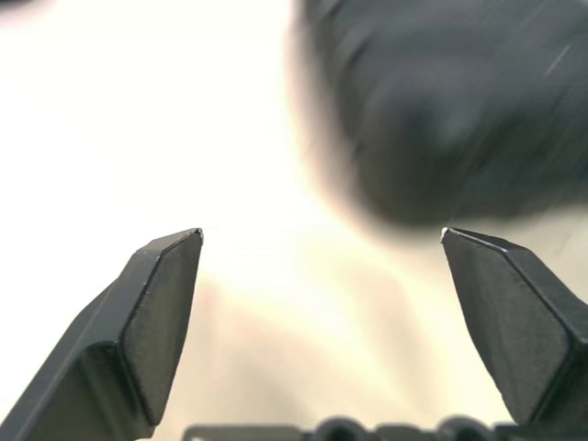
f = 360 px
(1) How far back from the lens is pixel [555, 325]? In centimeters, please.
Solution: 6.1
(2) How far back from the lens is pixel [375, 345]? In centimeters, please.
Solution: 12.8
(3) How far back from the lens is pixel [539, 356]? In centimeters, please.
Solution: 6.4
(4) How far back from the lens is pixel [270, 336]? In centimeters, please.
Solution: 12.9
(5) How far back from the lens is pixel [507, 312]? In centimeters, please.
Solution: 7.3
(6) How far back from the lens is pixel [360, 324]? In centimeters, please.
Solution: 13.3
